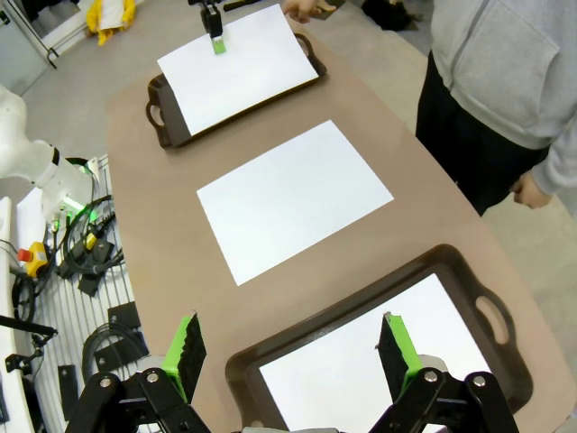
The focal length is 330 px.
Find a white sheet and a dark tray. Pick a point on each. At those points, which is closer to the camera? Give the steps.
White sheet: pixel (307, 188), depth ≈ 49.7 cm
Dark tray: pixel (444, 261), depth ≈ 40.7 cm
Depths: 40.7 < 49.7
Answer: dark tray
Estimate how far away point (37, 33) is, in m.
2.37
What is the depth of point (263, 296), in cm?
44.9
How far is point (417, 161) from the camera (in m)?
0.47
